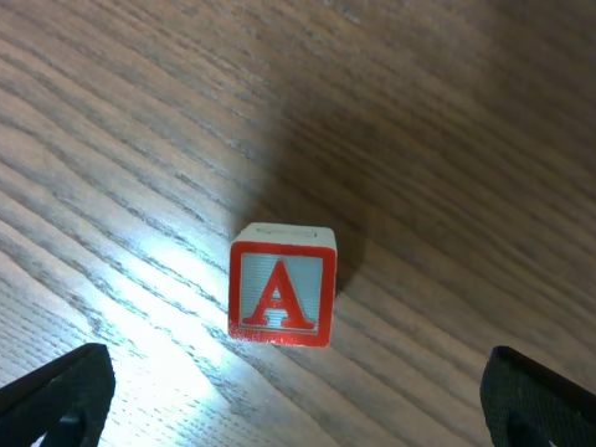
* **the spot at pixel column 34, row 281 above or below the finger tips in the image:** Above.
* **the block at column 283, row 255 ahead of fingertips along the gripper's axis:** 0.026 metres.
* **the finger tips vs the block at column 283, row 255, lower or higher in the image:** Lower.
